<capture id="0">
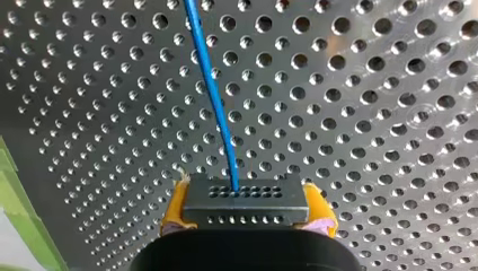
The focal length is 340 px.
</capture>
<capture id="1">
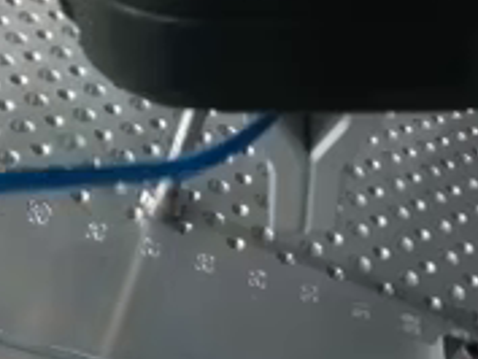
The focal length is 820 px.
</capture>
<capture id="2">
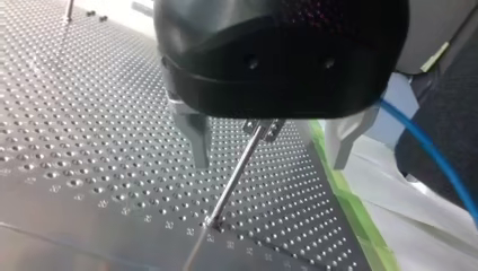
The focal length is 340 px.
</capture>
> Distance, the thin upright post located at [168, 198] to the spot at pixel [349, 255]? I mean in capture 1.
approximately 7.5 cm
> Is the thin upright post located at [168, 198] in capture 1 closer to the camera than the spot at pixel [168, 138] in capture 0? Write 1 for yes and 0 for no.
0
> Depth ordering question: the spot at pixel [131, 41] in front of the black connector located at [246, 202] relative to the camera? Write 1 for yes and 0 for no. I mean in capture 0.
0
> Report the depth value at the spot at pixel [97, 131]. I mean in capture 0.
approximately 26.1 cm
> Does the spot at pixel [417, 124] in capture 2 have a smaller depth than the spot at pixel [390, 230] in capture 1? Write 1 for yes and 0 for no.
0
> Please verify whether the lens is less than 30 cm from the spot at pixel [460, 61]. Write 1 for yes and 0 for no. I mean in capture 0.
1
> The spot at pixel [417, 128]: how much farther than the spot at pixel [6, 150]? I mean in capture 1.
approximately 11.0 cm
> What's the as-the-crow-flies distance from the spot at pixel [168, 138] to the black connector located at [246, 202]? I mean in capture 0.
approximately 15.4 cm
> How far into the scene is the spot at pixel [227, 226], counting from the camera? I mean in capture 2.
approximately 34.2 cm
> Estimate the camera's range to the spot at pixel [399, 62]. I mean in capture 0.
approximately 18.1 cm
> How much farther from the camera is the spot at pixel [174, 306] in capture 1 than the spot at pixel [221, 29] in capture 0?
8.1 cm
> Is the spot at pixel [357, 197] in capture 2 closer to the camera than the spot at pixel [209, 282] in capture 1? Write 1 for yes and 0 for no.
0
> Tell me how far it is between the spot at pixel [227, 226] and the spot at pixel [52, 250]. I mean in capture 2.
approximately 15.6 cm
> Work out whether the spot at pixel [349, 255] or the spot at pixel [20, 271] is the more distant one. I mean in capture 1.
the spot at pixel [349, 255]
